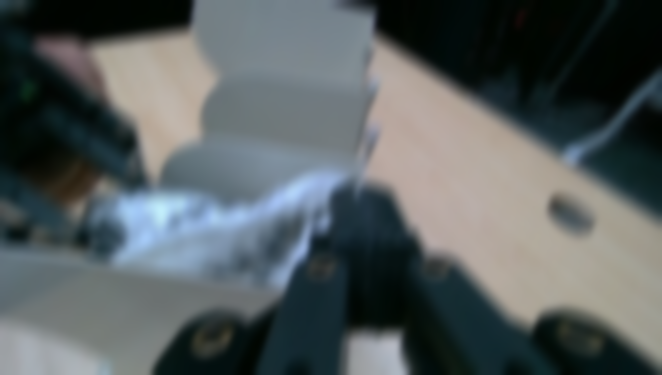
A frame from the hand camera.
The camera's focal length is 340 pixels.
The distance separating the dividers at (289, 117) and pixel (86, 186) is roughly 13 cm.
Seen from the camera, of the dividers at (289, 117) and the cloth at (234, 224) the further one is the dividers.
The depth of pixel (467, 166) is 40 cm.
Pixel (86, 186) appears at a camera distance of 20 cm.
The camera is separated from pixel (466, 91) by 177 cm.
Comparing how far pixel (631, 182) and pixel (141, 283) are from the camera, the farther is pixel (631, 182).
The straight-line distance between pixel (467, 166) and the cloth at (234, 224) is 33 cm.
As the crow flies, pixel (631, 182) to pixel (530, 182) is 157 cm.
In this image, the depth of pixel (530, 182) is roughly 39 cm.
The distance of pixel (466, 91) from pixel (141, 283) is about 191 cm.
